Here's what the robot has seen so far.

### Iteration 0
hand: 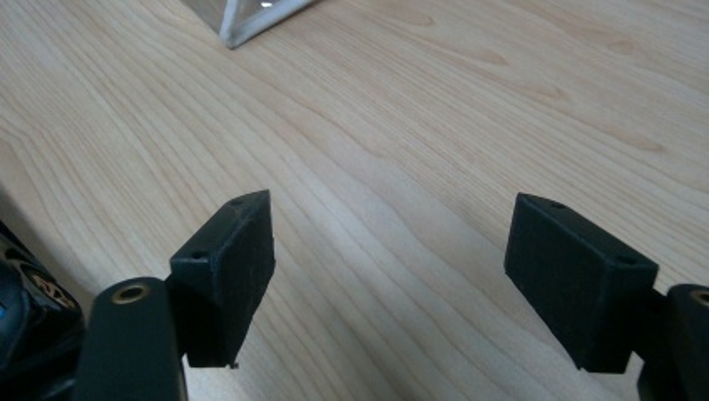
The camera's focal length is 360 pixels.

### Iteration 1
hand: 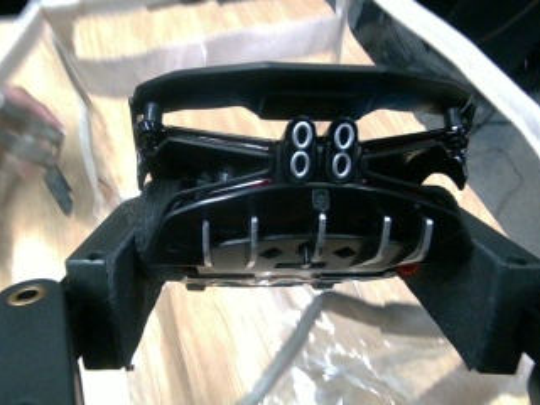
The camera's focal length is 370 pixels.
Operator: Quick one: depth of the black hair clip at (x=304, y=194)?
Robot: 7.2cm
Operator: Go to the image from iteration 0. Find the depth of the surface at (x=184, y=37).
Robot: 20.8cm
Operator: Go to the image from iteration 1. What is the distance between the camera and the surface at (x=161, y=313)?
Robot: 28.6cm
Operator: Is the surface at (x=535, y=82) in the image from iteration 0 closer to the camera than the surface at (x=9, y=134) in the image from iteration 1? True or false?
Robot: true
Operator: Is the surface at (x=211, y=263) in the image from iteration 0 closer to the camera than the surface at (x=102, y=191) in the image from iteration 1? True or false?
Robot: true
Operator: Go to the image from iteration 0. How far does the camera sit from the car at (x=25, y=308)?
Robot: 10.0cm
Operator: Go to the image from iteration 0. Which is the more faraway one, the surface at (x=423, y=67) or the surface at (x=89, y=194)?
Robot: the surface at (x=423, y=67)
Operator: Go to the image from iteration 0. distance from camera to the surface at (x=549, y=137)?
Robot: 16.7cm
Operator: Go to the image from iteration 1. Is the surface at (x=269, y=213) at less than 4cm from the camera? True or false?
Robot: false
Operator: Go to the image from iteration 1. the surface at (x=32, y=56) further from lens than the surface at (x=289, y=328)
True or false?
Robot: true
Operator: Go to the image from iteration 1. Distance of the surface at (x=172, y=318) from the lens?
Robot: 28.6cm
